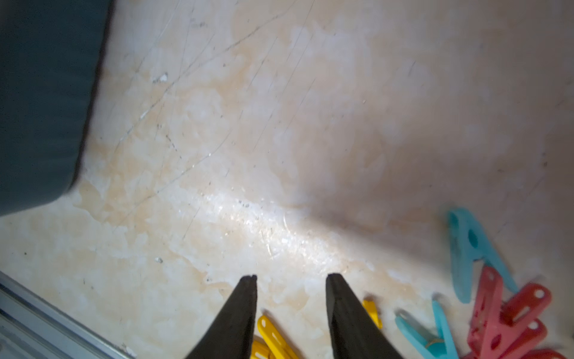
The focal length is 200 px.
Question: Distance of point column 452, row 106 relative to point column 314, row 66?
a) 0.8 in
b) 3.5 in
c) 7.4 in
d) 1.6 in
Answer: b)

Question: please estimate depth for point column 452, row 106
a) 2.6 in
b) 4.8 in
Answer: b)

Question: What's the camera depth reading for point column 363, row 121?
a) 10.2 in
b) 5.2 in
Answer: b)

